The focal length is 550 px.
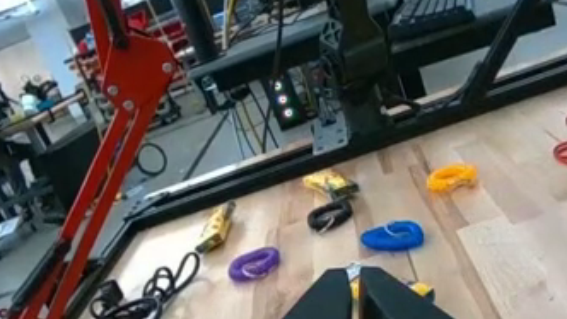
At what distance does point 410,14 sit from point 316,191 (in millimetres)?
584

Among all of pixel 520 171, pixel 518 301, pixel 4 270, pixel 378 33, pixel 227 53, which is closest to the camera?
pixel 518 301

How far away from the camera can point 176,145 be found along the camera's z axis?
17.753 ft

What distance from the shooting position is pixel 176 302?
54.7 cm

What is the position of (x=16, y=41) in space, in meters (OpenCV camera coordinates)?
(-2.574, -1.130, 5.482)

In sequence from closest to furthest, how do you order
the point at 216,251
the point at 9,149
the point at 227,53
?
the point at 216,251, the point at 227,53, the point at 9,149

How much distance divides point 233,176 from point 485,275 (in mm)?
491

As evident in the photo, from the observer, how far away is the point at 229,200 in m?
0.78

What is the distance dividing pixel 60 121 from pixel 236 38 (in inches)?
185.49

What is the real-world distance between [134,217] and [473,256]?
0.54m

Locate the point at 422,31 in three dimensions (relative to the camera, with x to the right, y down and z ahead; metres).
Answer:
(0.264, -0.241, 1.053)

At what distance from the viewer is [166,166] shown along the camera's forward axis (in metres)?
4.87

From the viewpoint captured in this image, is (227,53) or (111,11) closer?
(111,11)

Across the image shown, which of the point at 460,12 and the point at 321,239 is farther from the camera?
the point at 460,12

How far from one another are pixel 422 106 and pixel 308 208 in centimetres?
24.6

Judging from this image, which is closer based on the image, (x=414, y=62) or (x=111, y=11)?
(x=111, y=11)

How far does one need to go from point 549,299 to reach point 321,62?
0.45m

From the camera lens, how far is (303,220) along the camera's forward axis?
0.62 m

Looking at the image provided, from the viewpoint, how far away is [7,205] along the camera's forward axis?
15.221 ft

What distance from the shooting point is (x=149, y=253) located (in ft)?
2.32

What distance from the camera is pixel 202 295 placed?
542 millimetres

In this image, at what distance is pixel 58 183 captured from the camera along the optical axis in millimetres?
4438

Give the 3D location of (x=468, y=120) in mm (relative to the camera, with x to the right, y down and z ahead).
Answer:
(243, -51, 720)
